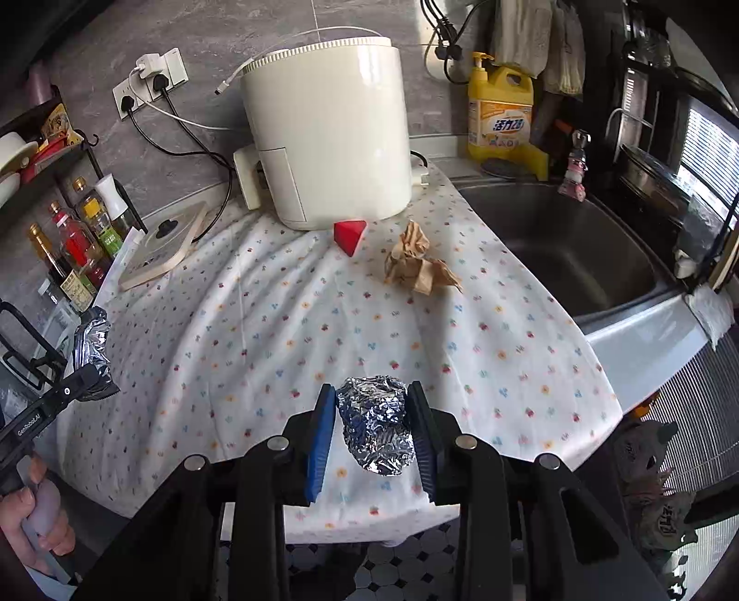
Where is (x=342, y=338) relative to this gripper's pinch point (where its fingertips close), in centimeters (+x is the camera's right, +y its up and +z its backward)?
(-2.7, 1.7, -13.5)

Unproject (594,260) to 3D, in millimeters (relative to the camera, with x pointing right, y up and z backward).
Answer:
(435, 110, -414)

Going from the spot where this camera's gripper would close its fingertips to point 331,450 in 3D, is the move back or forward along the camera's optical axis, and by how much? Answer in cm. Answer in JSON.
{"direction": "forward", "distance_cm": 6.8}

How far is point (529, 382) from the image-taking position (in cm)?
20.5

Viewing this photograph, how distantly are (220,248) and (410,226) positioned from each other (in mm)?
303

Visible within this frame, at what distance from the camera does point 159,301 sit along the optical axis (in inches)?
13.79

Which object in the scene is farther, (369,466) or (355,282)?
(355,282)

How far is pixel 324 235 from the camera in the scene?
37.0 cm

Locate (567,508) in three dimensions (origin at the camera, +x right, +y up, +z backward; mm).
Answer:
(49, -48, -45)

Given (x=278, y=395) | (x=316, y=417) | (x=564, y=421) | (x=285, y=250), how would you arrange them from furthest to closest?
(x=285, y=250) > (x=278, y=395) > (x=564, y=421) > (x=316, y=417)

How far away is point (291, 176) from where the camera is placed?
0.308 meters

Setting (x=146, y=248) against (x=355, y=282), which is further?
(x=146, y=248)

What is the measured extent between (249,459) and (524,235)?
2.015 ft

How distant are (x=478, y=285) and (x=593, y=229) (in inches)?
14.53

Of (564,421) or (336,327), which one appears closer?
(564,421)

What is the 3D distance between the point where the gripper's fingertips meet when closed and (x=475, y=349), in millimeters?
134

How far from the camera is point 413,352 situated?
244 mm

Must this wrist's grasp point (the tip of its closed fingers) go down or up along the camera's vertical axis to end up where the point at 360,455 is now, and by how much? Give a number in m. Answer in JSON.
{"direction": "down", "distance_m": 0.023}

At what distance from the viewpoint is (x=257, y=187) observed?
15.85 inches

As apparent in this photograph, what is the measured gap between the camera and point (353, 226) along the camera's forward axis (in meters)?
0.319

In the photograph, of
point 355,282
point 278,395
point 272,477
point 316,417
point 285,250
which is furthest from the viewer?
point 285,250

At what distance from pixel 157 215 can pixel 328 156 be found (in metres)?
0.499

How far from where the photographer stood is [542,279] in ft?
1.614

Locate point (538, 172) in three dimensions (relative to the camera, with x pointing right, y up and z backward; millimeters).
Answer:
(332, 283, -433)

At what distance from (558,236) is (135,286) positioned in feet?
2.687

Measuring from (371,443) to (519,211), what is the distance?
539 mm

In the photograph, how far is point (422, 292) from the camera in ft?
0.877
